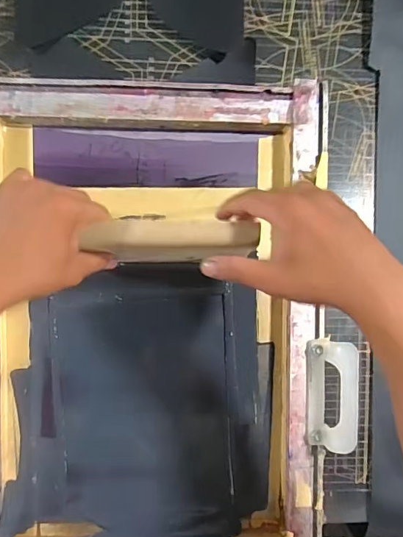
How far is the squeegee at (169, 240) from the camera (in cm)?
36.1
